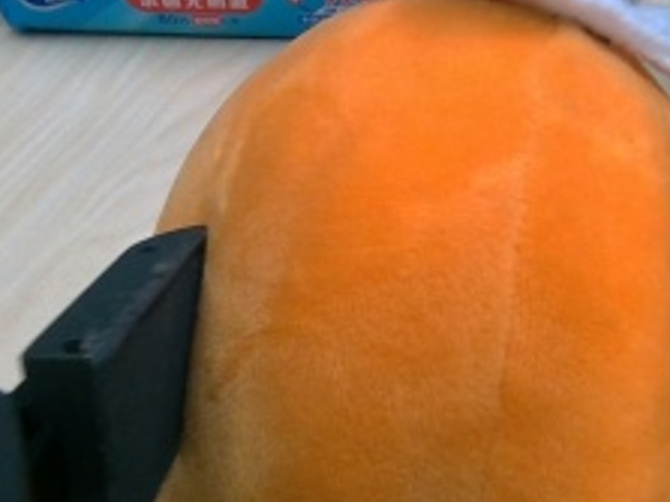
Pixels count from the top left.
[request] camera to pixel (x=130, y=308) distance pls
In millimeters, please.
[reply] ~72 mm.
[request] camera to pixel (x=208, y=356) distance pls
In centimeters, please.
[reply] ~8 cm.
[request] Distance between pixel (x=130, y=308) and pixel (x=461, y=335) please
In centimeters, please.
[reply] ~4 cm.
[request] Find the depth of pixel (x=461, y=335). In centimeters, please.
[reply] ~7 cm.
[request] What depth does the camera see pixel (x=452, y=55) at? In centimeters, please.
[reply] ~8 cm.
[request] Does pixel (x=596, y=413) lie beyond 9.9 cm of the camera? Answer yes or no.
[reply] No.
